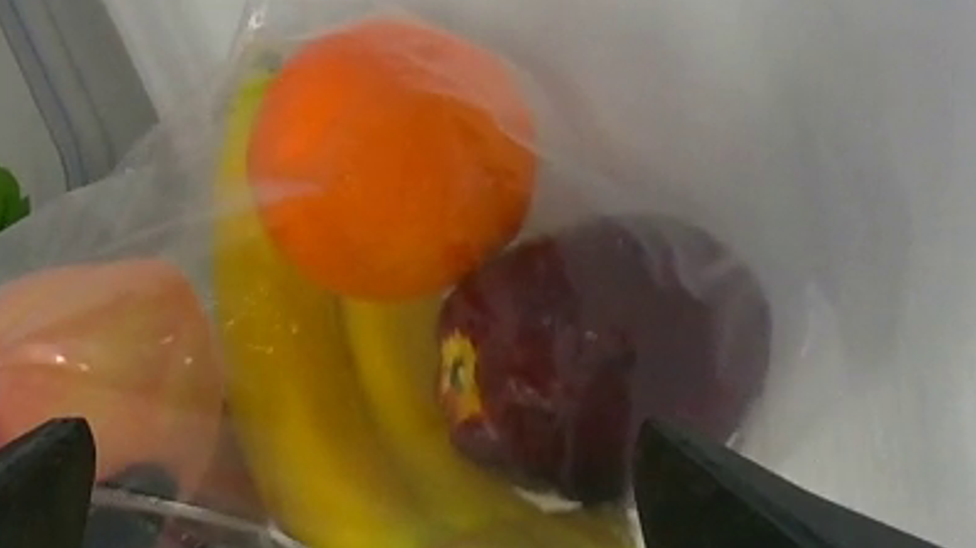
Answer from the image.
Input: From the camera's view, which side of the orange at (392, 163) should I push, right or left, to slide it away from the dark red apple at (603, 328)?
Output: right
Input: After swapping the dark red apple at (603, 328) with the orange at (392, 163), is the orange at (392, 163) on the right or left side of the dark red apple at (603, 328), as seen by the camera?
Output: right
